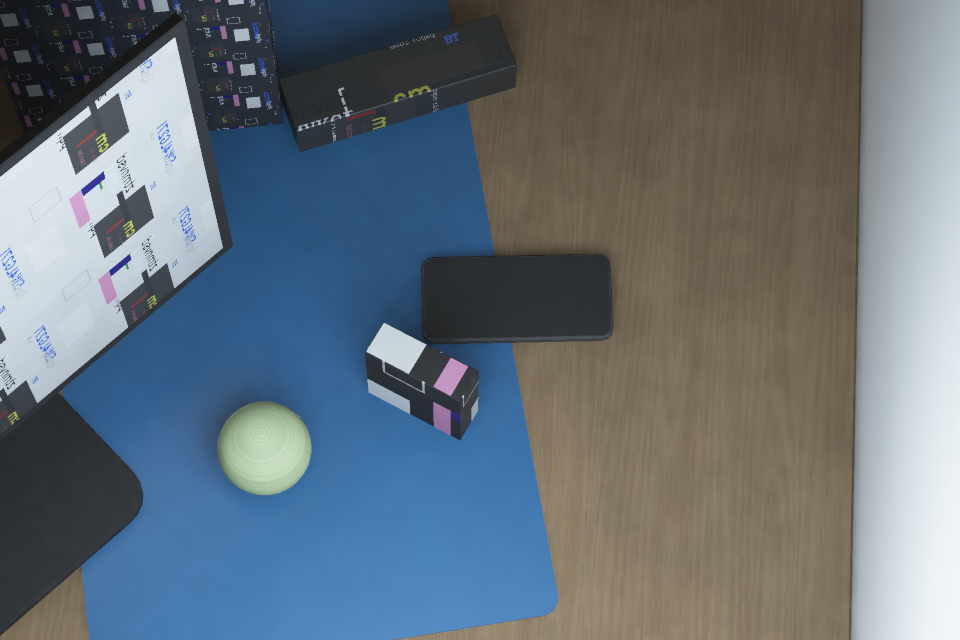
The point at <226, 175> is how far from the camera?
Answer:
1.78 m
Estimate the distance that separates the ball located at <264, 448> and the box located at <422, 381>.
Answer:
0.12 m
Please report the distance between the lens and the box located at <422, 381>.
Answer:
1.63 m
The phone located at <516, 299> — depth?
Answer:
1.74 m
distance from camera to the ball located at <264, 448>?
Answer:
1.63 m
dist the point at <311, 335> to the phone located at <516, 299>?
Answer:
0.15 m
